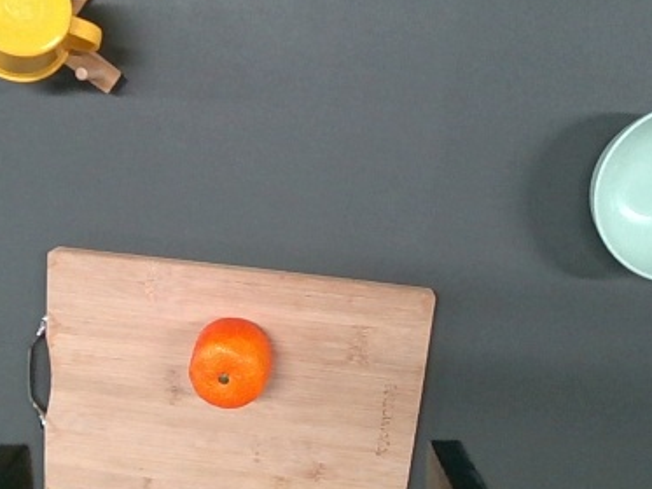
Input: What's the camera depth reading for the spot at pixel [306, 138]?
Output: 21.9 inches
Input: I'm wondering how far the spot at pixel [567, 306] is from the spot at pixel [48, 191].
Output: 17.8 inches
Input: Locate an orange and estimate the distance from the camera (inches).
Output: [231, 360], 20.7 inches
